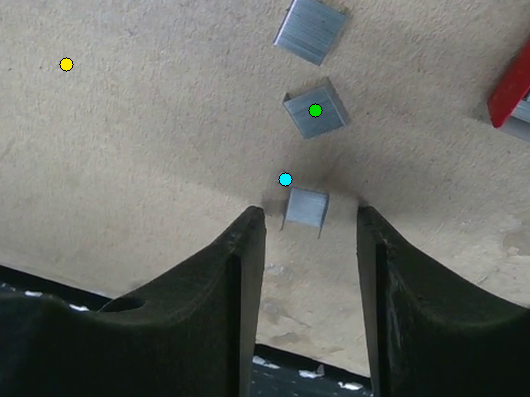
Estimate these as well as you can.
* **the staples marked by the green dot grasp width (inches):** 0.5
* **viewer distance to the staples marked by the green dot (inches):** 4.8
